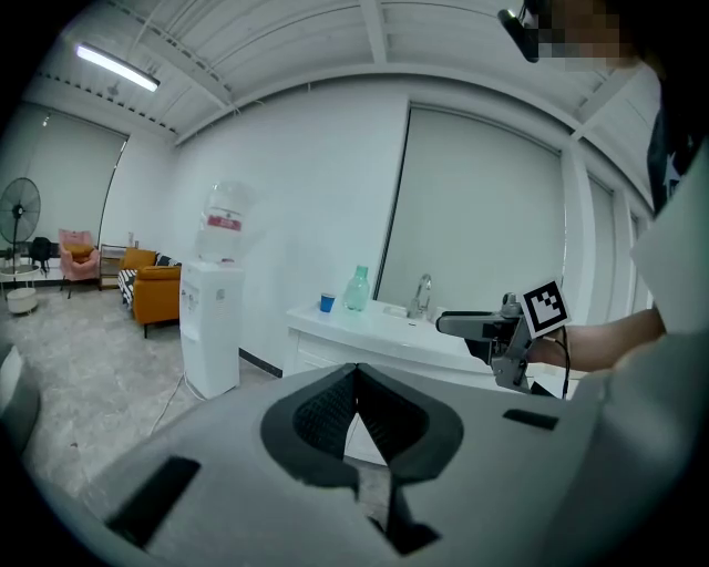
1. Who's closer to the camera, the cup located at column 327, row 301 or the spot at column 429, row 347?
The spot at column 429, row 347.
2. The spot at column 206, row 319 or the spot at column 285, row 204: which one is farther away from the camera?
The spot at column 285, row 204.
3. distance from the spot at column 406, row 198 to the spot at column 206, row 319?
57.1 inches.
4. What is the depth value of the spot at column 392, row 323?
29.2 inches.
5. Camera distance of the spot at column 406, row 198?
43.0 inches.
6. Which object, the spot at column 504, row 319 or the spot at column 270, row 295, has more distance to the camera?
The spot at column 270, row 295.
